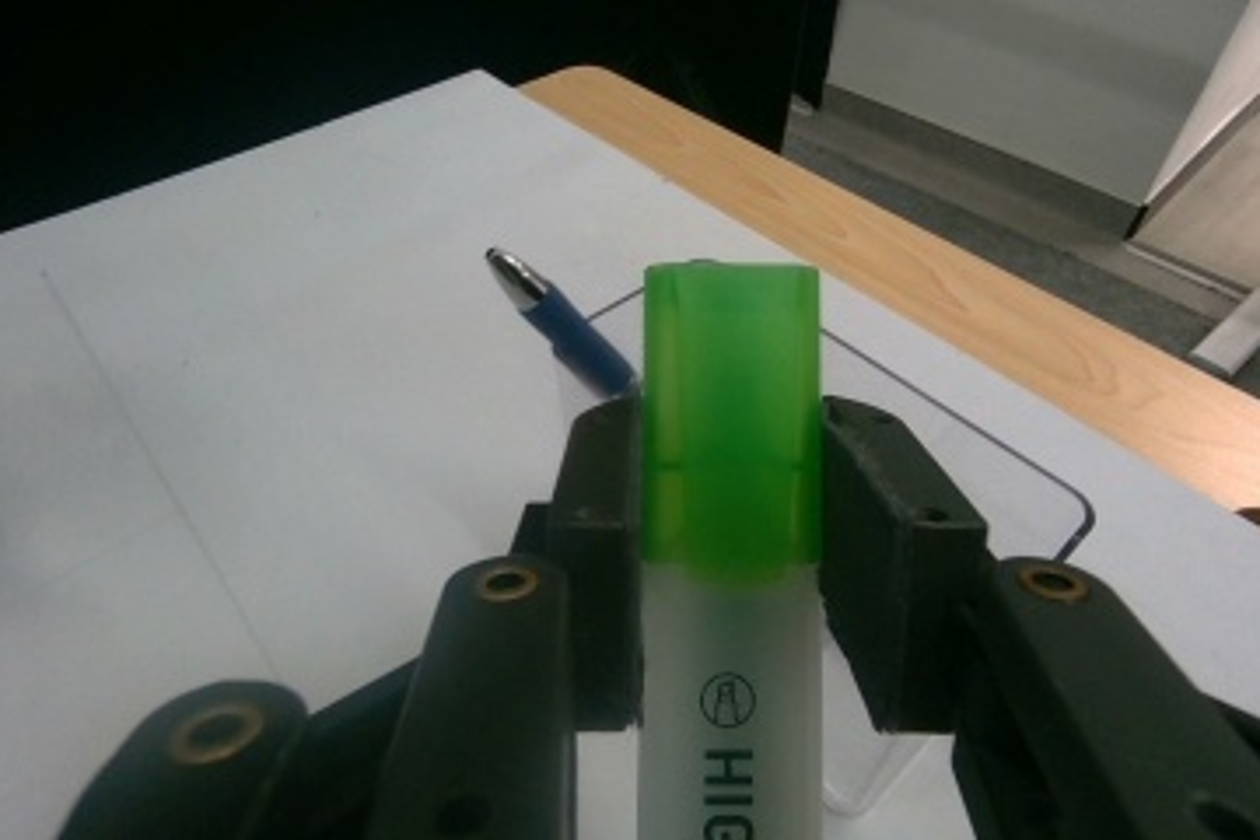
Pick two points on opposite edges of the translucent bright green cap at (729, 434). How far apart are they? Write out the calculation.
Physical size: about 3.7 cm
Endpoints: (729, 267), (729, 579)
Size in the image = 579 - 267 = 312 px
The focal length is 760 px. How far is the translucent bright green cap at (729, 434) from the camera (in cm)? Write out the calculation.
Depth = focal length * physical size / size in the image = 760 * 3.7 / 312 = 9.0 cm
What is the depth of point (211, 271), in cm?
38.6
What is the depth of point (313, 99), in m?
0.86
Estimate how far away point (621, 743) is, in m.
0.23
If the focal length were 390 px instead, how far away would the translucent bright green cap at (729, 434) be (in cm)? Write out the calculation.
Depth = focal length * physical size / size in the image = 390 * 3.7 / 312 = 4.6 cm
